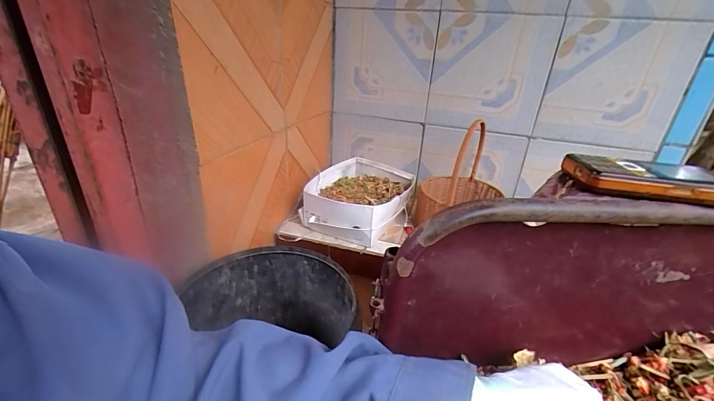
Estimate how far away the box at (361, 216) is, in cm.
92.7
